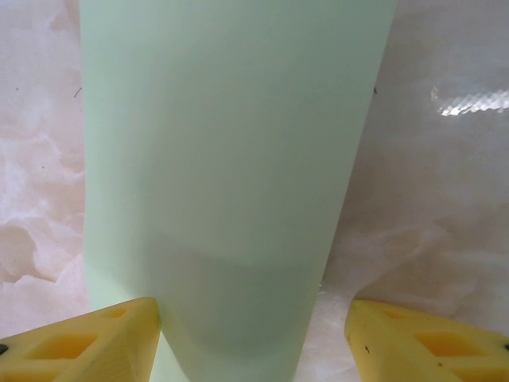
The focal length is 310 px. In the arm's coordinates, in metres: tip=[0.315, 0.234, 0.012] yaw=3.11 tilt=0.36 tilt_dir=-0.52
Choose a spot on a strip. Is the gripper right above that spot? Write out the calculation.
Strip: at (231, 159)
Going straight down, the gripper lands at: (258, 309)
Error right in the picture: about -0.007 m
Error up in the picture: about 0.046 m
Picture right, in the arm's axes = (cos(yaw), sin(yaw)) = (cos(3.11), sin(3.11)) = (-1.000, 0.032)
Picture up, in the arm's axes = (-sin(yaw), cos(yaw)) = (-0.032, -1.000)
Move = error right * picture right + error up * picture up = -0.007 * (-1.000, 0.032) + 0.046 * (-0.032, -1.000) = (0.006, -0.046) m
Goal = tip + move = (0.315, 0.234) + (0.006, -0.046) = (0.321, 0.188) m
Distance to move = sqrt(0.006^2 + (-0.046)^2) = 0.046 m
Lined up (within 0.02 m)? 0.046 >= 0.02, so no
